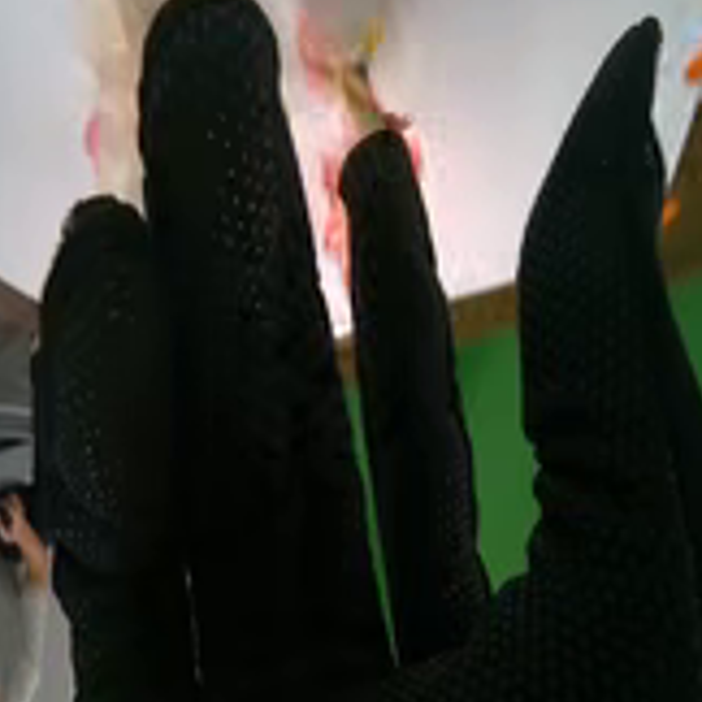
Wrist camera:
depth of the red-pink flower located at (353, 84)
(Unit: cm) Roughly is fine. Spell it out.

seventeen centimetres

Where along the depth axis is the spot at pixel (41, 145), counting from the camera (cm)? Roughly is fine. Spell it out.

seventeen centimetres

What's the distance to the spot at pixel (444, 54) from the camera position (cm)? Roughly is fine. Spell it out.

seventeen centimetres

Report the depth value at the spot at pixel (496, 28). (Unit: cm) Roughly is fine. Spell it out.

seventeen centimetres

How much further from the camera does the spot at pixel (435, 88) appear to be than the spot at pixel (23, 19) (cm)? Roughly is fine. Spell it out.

four centimetres

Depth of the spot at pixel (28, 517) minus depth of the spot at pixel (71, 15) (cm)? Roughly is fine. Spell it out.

one hundred fifty-six centimetres

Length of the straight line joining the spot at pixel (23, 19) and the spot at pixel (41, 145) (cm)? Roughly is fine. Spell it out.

four centimetres

